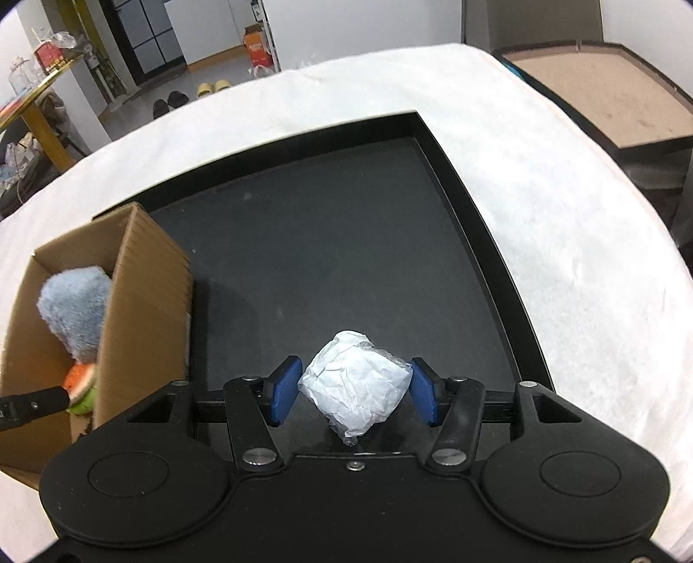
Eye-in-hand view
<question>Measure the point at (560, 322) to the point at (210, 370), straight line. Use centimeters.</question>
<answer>26.4cm</answer>
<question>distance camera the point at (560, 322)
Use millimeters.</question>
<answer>204mm</answer>
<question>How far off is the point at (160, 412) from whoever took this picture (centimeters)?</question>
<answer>7.7cm</answer>
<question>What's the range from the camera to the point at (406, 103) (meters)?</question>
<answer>0.385m</answer>
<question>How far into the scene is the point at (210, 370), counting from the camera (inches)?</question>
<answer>8.7in</answer>
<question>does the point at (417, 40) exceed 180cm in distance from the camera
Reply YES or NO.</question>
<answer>NO</answer>
